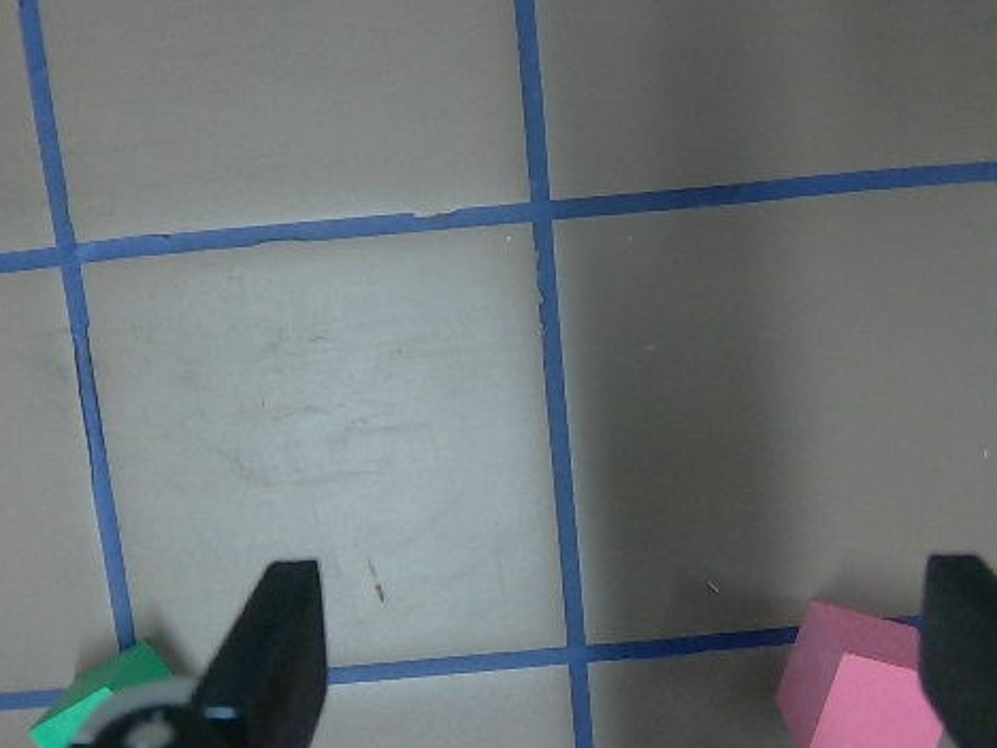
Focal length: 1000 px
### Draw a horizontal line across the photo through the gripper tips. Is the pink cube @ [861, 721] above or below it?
below

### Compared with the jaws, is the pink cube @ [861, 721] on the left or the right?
right

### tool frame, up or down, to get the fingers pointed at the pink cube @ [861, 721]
down

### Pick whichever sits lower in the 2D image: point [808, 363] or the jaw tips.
the jaw tips

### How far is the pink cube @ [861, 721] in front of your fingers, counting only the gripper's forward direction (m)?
0.292 m

